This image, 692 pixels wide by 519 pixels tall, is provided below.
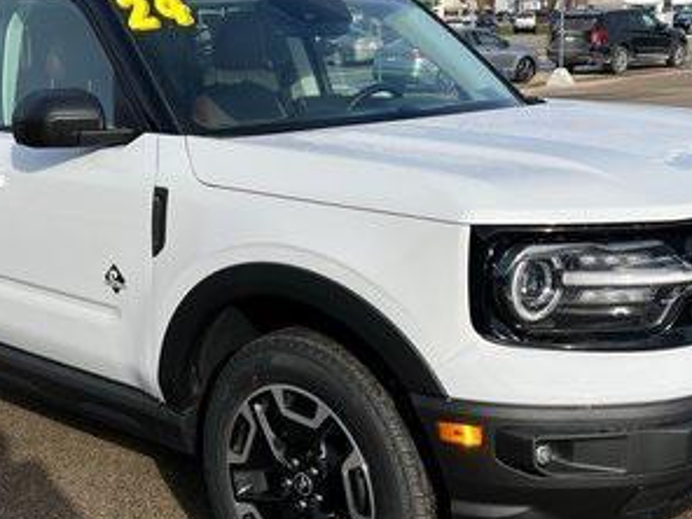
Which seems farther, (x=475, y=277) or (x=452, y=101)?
(x=452, y=101)

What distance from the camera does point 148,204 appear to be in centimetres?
363

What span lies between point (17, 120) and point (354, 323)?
3.96 feet

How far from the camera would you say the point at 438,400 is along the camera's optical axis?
116 inches

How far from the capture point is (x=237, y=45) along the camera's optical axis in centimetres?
404

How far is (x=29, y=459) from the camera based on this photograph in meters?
4.79

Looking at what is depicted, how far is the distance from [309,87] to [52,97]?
3.00 feet

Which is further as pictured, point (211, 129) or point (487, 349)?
point (211, 129)

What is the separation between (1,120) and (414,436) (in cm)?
208

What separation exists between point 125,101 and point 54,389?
3.41ft

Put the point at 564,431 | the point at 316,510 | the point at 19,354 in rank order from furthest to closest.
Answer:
the point at 19,354 → the point at 316,510 → the point at 564,431

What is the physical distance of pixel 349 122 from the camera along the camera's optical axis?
3.89 metres

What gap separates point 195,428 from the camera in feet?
12.2

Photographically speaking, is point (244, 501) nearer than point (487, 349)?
No

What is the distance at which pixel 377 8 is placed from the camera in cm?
469

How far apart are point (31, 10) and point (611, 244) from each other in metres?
2.33

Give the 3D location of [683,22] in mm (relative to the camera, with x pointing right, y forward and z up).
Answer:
(19073, 70660, 13402)

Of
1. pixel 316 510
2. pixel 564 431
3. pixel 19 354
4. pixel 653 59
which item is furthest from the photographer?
pixel 653 59

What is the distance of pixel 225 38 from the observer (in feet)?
13.2

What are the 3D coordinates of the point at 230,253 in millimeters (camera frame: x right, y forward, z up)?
(-319, 3384, 16)

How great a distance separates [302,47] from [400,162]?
3.91 ft

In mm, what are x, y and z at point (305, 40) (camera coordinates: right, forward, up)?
(-142, 4256, 751)

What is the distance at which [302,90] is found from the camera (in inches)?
159
